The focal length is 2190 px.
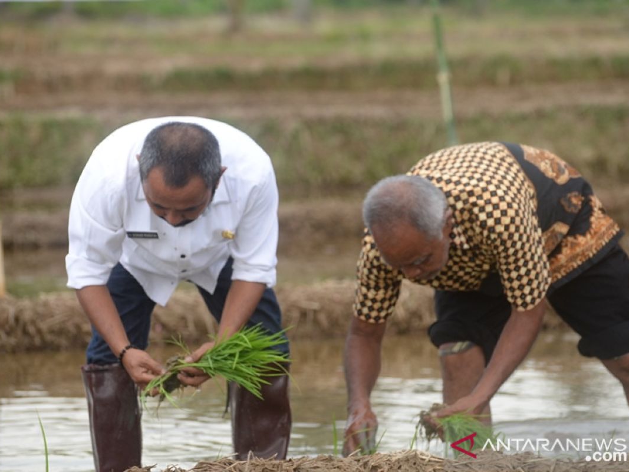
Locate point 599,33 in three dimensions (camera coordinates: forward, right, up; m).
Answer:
(36.08, 4.71, 3.33)

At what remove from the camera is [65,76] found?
97.7 feet

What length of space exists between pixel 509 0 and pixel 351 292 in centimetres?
3704

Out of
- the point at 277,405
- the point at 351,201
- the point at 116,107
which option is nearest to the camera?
the point at 277,405

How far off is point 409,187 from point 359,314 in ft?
3.49

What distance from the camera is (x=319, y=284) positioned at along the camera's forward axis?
1408 centimetres

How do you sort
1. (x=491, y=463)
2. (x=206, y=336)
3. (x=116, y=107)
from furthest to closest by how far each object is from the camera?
(x=116, y=107)
(x=206, y=336)
(x=491, y=463)

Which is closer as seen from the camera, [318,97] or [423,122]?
[423,122]

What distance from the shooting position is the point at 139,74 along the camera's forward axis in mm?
29648

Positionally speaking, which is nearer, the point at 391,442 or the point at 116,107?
the point at 391,442

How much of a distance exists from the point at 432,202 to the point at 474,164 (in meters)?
0.60

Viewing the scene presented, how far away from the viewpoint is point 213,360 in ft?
24.5

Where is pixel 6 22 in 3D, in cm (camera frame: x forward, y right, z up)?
(3986, -560, 388)

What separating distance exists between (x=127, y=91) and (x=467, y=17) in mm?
14690

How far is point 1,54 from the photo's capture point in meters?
32.9

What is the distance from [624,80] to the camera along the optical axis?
29.8 m

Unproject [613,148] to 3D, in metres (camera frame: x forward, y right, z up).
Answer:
(24.29, 3.32, 0.97)

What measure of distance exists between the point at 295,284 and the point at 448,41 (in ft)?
60.8

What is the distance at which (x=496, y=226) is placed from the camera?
23.6 feet

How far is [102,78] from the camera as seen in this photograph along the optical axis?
29.9 meters

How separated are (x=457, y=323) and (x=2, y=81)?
68.8ft

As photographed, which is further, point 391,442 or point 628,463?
point 391,442

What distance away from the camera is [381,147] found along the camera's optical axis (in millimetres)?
23795
